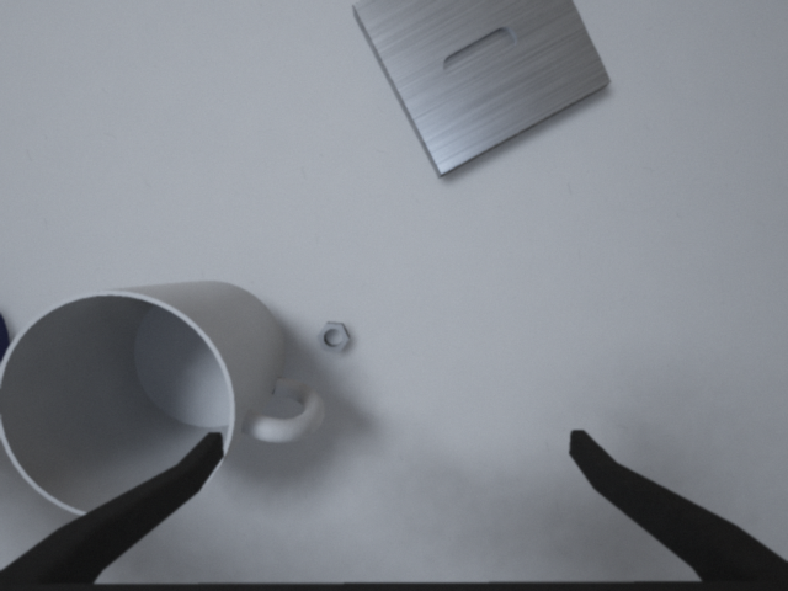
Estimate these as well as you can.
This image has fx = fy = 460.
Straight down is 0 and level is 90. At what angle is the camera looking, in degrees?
5°
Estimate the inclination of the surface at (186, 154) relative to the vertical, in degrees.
90°
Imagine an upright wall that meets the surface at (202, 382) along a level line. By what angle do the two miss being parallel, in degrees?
90°
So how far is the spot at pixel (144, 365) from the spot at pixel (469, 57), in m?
0.25 m
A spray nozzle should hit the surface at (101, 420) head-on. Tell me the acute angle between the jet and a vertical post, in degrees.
89°
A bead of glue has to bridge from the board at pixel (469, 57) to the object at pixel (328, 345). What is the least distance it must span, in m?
0.10 m
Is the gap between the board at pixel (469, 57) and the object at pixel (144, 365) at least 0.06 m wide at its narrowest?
yes
